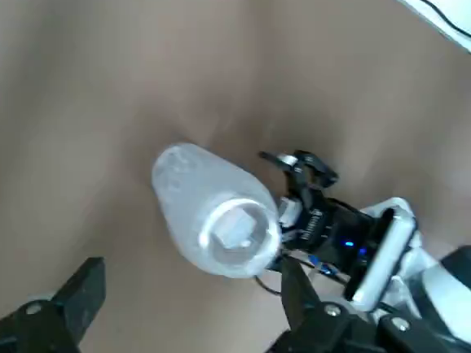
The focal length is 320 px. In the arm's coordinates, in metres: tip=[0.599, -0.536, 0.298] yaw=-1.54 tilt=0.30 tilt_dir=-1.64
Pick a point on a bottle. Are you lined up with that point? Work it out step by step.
Bottle: at (220, 212)
Going straight down, the gripper lands at: (145, 166)
Offset right in the picture ≈ 0.035 m
Offset up in the picture ≈ 0.003 m
Picture right, in the arm's axes = (cos(yaw), sin(yaw)) = (cos(-1.54), sin(-1.54)) = (0.031, -1.000)
Picture up, in the arm's axes = (-sin(yaw), cos(yaw)) = (1.000, 0.031)
Move = offset right × picture right + offset up × picture up = 0.035 × (0.031, -1.000) + 0.003 × (1.000, 0.031) = (0.004, -0.035) m
Goal = tip + move = (0.599, -0.536) + (0.004, -0.035) = (0.603, -0.571) m
Distance to move = √(0.004² + (-0.035)²) = 0.035 m
Lined up (within 0.02 m)? 0.035 ≥ 0.02, so no
